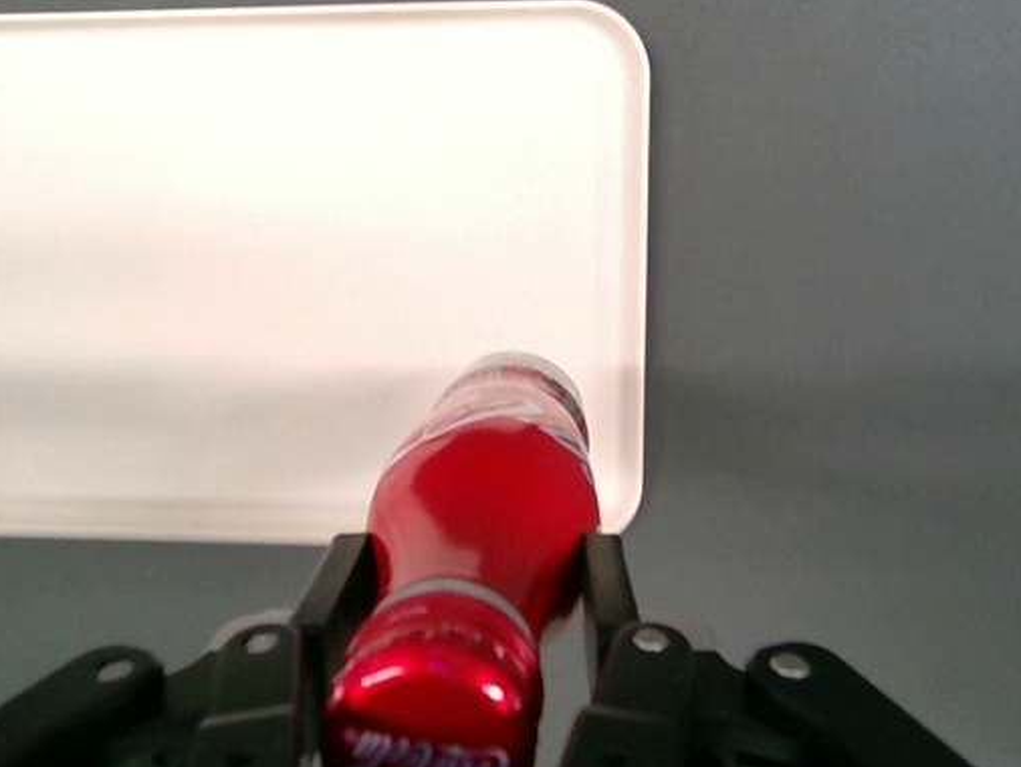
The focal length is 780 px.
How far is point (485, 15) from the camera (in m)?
0.37
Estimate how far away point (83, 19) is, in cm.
37.7
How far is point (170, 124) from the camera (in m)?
0.38
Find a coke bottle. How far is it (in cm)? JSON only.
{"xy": [481, 517], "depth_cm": 14.6}
